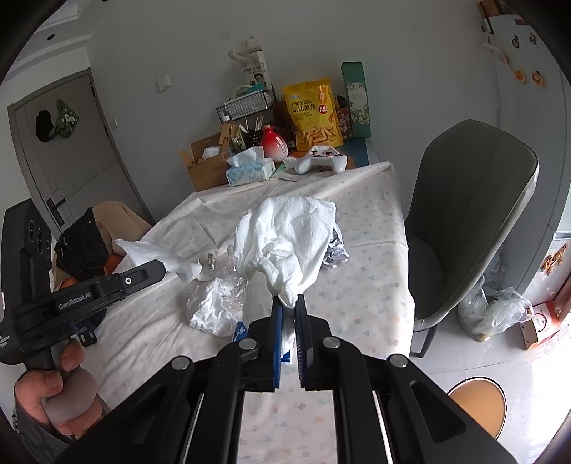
Give me the depth of the crumpled white paper towel located at 289,239. In meters, please. Reply in plain English. As far as I can tell, the crumpled white paper towel located at 289,239 is 0.139 metres from the camera.
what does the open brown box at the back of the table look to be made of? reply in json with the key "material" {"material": "cardboard"}
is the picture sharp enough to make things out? Yes, it's mostly sharp and clear, with fairly even indoor light.
How far away from the viewer does the point located at 471,214 sit in meters? Reply in plain English. The camera sees the point located at 471,214 at a depth of 0.420 metres.
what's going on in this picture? A gripper with black jaws is holding a crumpled white sheet or cloth over a cluttered table with a pale covering, in a room with grey walls, a chair and a door with hats hanging on it.
Say how much deeper point 466,226 sits than point 264,422. In meters, please. Reply in plain English. The difference in camera distance, point 466,226 minus point 264,422, is 0.261 metres.
